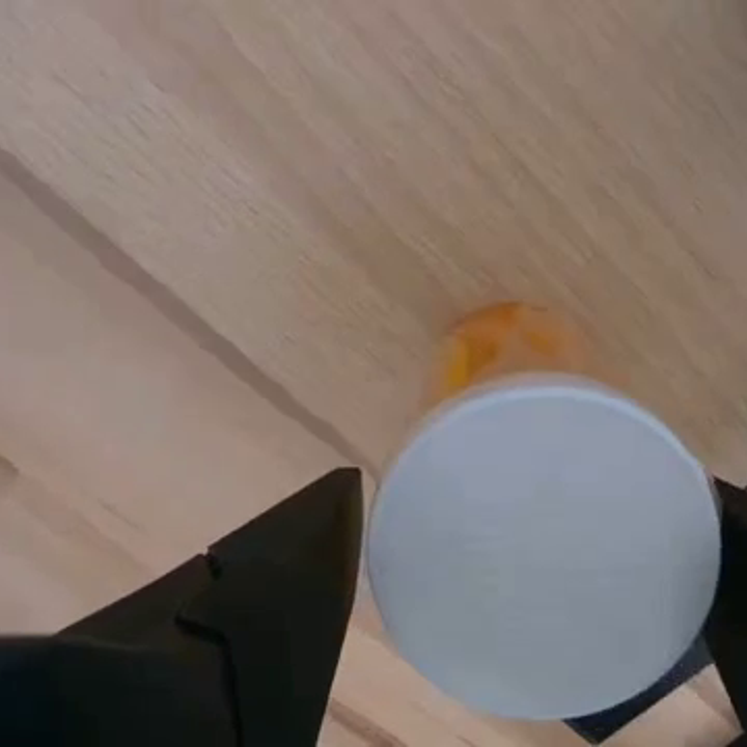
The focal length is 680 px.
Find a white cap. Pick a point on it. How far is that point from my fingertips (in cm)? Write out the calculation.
Where the fingertips would meet: pixel (523, 492), depth ≈ 10.9 cm
White cap: pixel (546, 542), depth ≈ 7.9 cm
Ahead = object depth − fingertip depth = 7.9 − 10.9 = -3.0 cm
Right of the fingertips ≈ 0.0 cm
Down from the fingertips ≈ 0.1 cm
Total distance = √(ahead² + right² + down²) = √((-3.0)² + 0.0² + 0.1²) = 3.0 cm
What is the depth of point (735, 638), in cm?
8.6
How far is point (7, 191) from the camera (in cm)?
27.9
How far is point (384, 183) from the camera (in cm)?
13.5
